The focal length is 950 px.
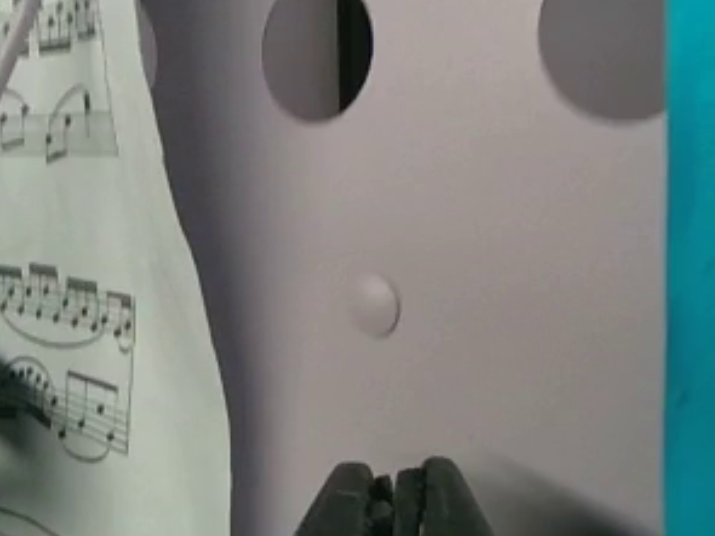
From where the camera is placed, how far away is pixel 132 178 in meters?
0.145

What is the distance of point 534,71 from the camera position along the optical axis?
102mm

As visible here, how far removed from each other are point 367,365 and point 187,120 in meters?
0.047

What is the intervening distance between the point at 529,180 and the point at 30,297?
0.325ft

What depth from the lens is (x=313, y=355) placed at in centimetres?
12.8

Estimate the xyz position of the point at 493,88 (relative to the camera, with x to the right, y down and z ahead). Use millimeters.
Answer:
(15, -20, 106)

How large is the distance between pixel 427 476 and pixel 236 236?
59 mm

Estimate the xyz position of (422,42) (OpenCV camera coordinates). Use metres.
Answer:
(0.008, -0.027, 0.111)

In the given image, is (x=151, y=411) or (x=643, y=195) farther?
(x=151, y=411)

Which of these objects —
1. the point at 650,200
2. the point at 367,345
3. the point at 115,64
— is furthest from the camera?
the point at 115,64

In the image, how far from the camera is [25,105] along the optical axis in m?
0.160

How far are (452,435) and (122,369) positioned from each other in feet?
0.203

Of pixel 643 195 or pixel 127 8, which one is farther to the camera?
pixel 127 8

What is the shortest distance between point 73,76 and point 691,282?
102mm

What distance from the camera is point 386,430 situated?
0.399 ft

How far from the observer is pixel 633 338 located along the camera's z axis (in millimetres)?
99

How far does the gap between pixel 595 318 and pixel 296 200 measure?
0.045m

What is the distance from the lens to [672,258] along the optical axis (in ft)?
0.304

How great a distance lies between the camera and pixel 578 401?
0.104 m

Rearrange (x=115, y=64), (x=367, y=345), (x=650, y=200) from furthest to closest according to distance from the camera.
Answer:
(x=115, y=64) → (x=367, y=345) → (x=650, y=200)

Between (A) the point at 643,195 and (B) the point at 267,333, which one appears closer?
(A) the point at 643,195

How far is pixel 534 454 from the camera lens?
0.108 m

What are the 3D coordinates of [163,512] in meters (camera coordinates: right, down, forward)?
(-0.030, 0.037, 0.151)
